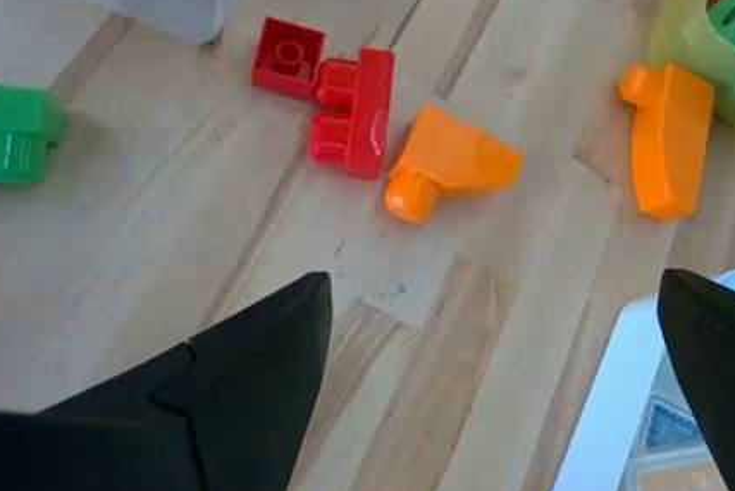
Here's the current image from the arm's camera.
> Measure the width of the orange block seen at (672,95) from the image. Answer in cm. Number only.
4.6
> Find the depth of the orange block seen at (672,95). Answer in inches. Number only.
14.1
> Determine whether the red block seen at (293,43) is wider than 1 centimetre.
Yep
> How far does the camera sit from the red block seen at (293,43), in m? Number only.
0.290
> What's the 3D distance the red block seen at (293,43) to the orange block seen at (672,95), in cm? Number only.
23.6
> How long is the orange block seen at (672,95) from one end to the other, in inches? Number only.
3.9
